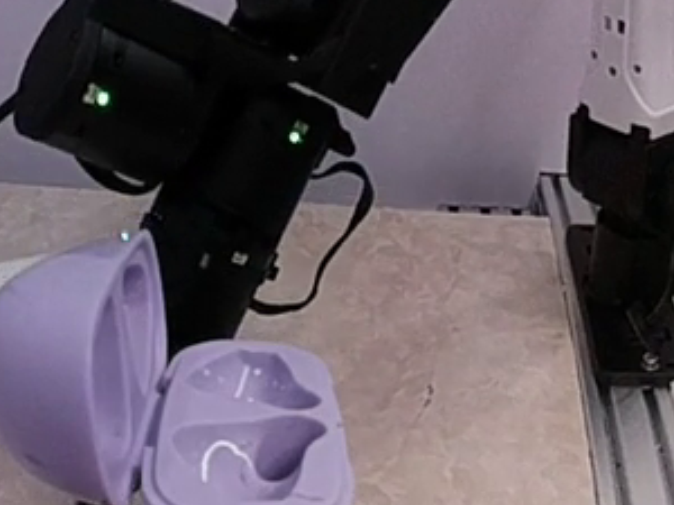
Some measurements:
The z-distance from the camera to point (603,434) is 44.9 centimetres.
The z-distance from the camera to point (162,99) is 28.5 centimetres.
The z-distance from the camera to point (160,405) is 8.7 centimetres.
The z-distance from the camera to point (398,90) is 73.5 centimetres.
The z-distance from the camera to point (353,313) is 56.7 centimetres.
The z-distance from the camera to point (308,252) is 63.9 centimetres.
